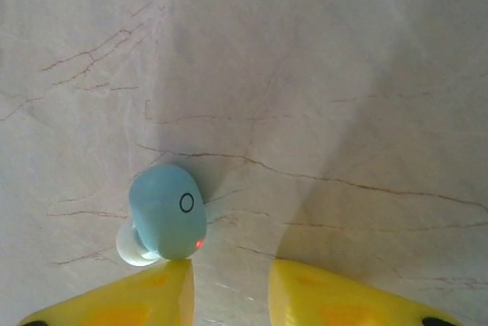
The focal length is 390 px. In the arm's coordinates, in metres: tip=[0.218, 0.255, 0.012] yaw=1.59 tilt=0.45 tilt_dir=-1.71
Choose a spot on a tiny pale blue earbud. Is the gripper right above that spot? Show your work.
Tiny pale blue earbud: at (166, 199)
Going straight down, the gripper lands at: (236, 269)
Error right in the image ≈ -0.012 m
Error up in the image ≈ 0.023 m
Image right, in the arm's axes = (cos(yaw), sin(yaw)) = (cos(1.59), sin(1.59)) = (-0.019, 1.000)
Image up, in the arm's axes = (-sin(yaw), cos(yaw)) = (-1.000, -0.019)
Move = error right × image right + error up × image up = -0.012 × (-0.019, 1.000) + 0.023 × (-1.000, -0.019) = (-0.023, -0.012) m
Target = tip + move = (0.218, 0.255) + (-0.023, -0.012) = (0.195, 0.243) m
Length of the move = √((-0.023)² + (-0.012)²) = 0.026 m
Lined up (within 0.02 m)? 0.026 ≥ 0.02, so no
